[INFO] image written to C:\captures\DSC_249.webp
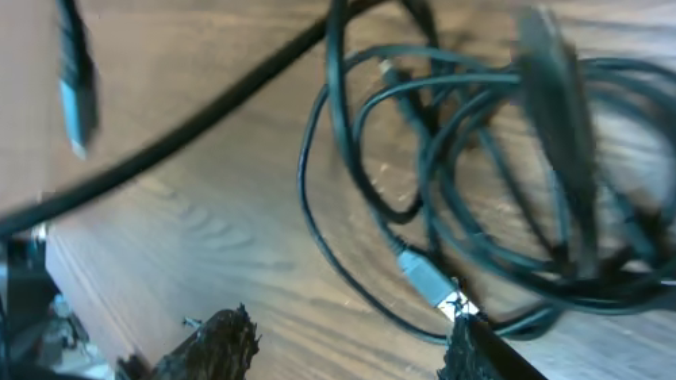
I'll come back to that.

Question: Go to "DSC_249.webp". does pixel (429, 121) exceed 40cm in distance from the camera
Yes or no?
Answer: no

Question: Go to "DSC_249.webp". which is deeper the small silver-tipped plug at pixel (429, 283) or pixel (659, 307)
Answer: small silver-tipped plug at pixel (429, 283)

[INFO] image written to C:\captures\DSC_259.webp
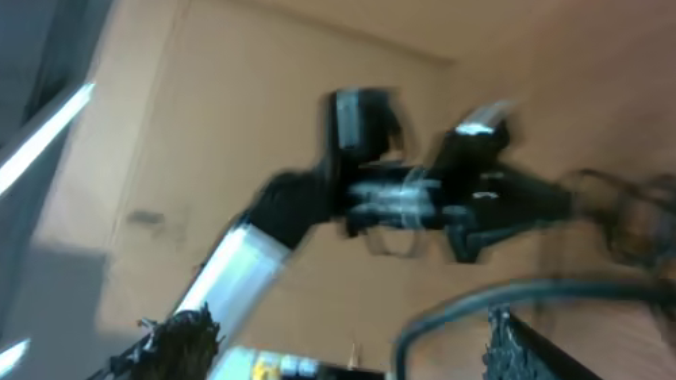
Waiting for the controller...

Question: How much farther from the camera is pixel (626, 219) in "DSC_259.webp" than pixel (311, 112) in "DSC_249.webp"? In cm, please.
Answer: 16.0

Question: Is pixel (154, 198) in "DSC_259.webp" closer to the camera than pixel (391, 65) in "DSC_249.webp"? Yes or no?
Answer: no

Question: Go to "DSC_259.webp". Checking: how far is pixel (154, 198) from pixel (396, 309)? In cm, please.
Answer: 61.7

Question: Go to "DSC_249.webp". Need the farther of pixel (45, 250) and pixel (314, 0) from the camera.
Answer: pixel (45, 250)

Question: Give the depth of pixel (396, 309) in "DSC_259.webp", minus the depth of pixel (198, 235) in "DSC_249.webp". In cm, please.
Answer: 66.3

